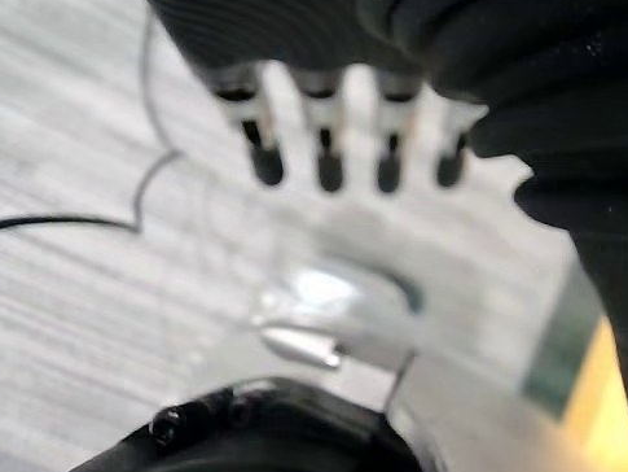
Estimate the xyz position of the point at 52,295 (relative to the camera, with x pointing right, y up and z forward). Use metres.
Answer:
(-0.319, -0.074, 0.500)

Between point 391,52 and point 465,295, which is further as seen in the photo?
point 465,295

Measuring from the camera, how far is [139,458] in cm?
8.2

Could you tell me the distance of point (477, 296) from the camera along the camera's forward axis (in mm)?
548

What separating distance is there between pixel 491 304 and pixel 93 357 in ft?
1.750

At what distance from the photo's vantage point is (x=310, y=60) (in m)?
0.093

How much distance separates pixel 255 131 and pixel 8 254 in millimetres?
501

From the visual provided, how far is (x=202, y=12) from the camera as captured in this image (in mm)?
82

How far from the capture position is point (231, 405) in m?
0.101

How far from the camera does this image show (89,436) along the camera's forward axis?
1.568 feet

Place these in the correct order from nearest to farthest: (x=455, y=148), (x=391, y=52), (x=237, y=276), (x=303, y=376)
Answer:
(x=391, y=52) → (x=303, y=376) → (x=455, y=148) → (x=237, y=276)

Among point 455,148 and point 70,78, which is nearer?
point 455,148

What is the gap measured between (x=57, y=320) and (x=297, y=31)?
1.757 feet

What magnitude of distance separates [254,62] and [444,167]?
0.462 ft

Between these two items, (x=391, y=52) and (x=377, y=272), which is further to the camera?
(x=377, y=272)

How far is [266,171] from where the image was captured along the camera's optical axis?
17.0 cm

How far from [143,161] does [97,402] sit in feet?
0.995

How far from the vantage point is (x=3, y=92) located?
0.519m

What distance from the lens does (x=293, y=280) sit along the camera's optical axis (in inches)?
20.83

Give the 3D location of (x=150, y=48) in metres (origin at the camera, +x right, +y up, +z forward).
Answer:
(-0.208, 0.237, 0.542)

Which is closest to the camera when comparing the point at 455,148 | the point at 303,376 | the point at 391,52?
the point at 391,52

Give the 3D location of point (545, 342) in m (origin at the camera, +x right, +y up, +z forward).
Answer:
(0.344, -0.160, 0.551)

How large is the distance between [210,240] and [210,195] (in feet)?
0.195
